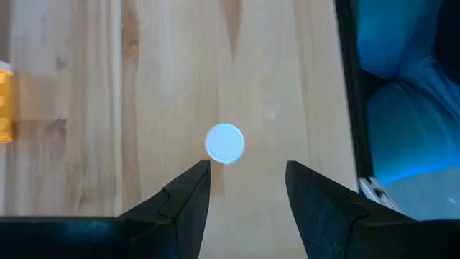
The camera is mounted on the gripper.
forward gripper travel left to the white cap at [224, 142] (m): 0.057
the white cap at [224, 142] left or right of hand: left
